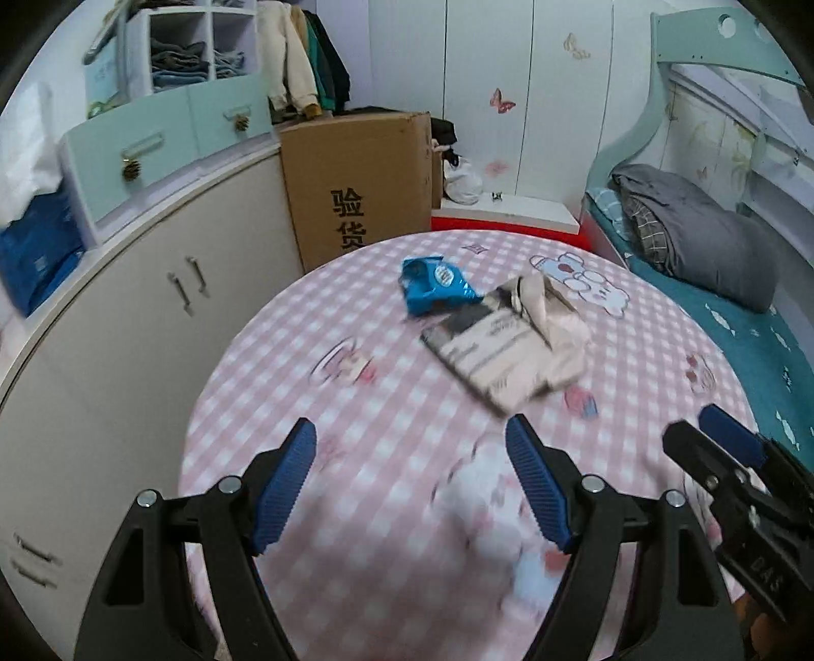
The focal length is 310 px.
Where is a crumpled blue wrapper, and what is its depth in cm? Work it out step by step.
Location: (435, 284)
Opposite edges: (402, 292), (463, 274)
Size in the image = √((463 - 402)² + (292 - 274)²) = 64 px
Physical size ≈ 6.1 cm
Depth = focal length · physical size / size in the image = 310 · 6.1 / 64 = 29.5 cm
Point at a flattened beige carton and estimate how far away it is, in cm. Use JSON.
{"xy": [514, 341], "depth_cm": 24.4}
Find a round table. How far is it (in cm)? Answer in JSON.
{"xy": [306, 509], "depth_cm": 16.8}
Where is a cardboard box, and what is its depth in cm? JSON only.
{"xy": [356, 183], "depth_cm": 87.3}
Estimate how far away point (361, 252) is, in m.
0.38
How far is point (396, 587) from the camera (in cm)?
13.5
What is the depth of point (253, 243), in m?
0.83
